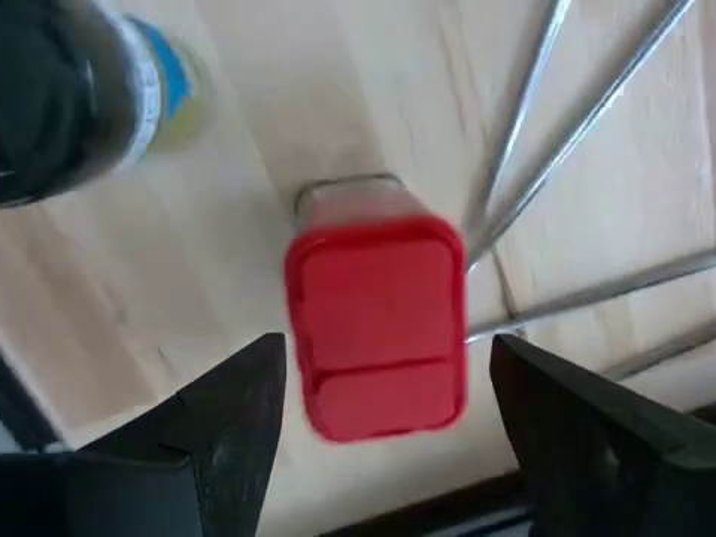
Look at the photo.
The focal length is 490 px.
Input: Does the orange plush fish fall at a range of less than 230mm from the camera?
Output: orange plush fish not visible
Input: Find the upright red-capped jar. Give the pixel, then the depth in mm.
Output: 375,328, 127mm
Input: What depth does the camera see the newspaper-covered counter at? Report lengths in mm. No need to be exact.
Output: no newspaper-covered counter in this image
